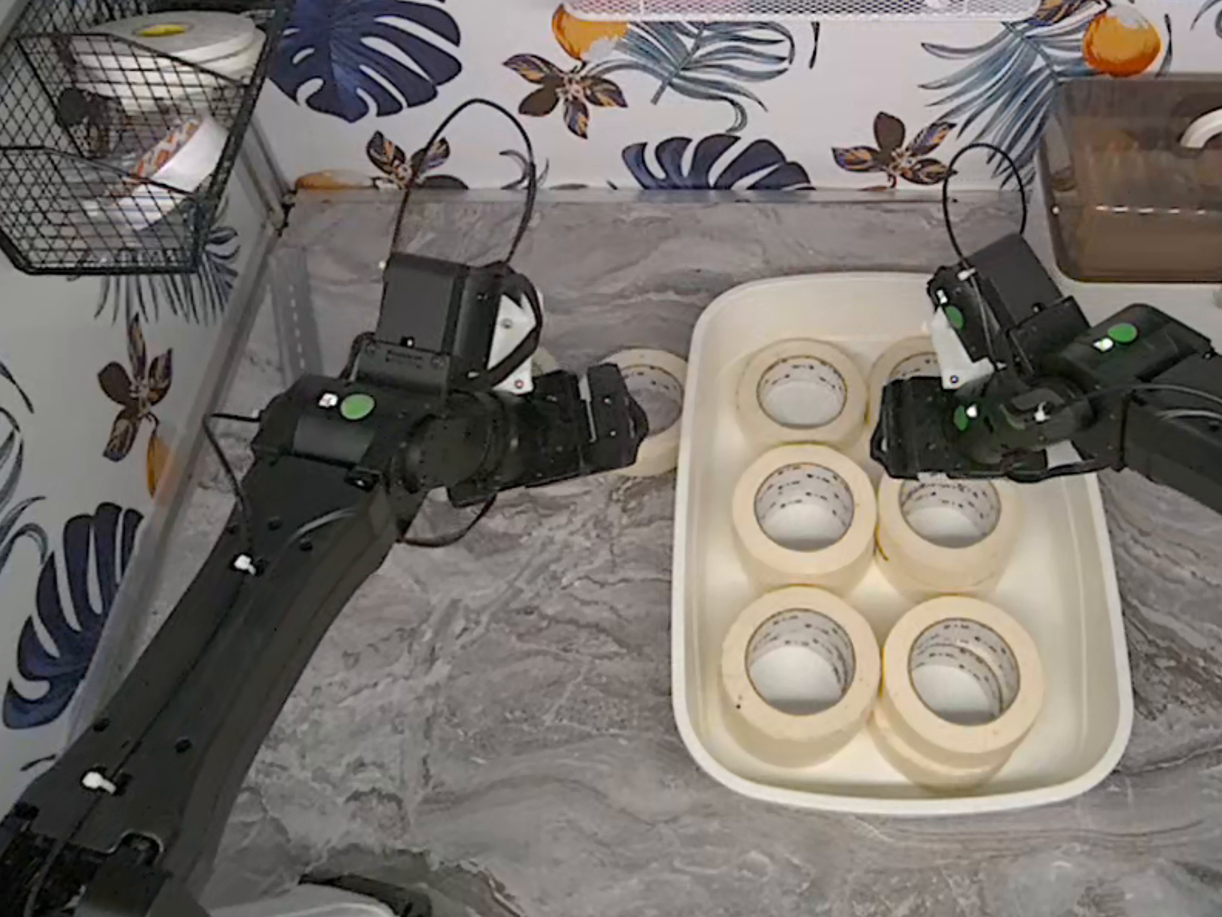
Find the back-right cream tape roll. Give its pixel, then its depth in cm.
(806, 392), 106.6 cm
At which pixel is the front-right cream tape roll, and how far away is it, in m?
(962, 687), 0.900 m
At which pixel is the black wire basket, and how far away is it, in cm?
(93, 98), 82.1 cm
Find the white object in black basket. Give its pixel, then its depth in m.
(156, 88), 0.823 m
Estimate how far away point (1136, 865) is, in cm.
82.3
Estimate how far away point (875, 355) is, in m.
1.074
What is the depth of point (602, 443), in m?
0.718
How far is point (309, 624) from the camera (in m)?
0.501
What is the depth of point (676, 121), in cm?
118.8
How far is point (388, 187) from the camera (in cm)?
127.4
